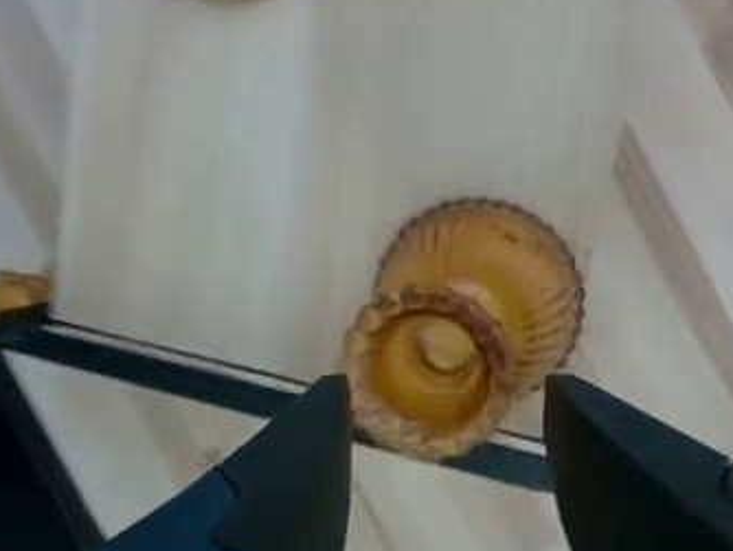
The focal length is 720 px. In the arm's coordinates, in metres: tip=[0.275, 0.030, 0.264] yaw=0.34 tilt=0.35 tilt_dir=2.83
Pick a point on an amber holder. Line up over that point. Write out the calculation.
Amber holder: at (455, 330)
Going straight down, the gripper lands at: (508, 347)
Gap right in the picture ≈ -0.012 m
Gap up in the picture ≈ 0.003 m
Picture right, in the arm's axes = (cos(yaw), sin(yaw)) = (cos(0.34), sin(0.34)) = (0.943, 0.333)
Picture up, in the arm's axes = (-sin(yaw), cos(yaw)) = (-0.333, 0.943)
Move = gap right × picture right + gap up × picture up = -0.012 × (0.943, 0.333) + 0.003 × (-0.333, 0.943) = (-0.012, -0.001) m
Target = tip + move = (0.275, 0.030) + (-0.012, -0.001) = (0.263, 0.029) m
Distance to move = √((-0.012)² + (-0.001)²) = 0.012 m
Lined up already (within 0.02 m)? 0.012 < 0.02, so yes
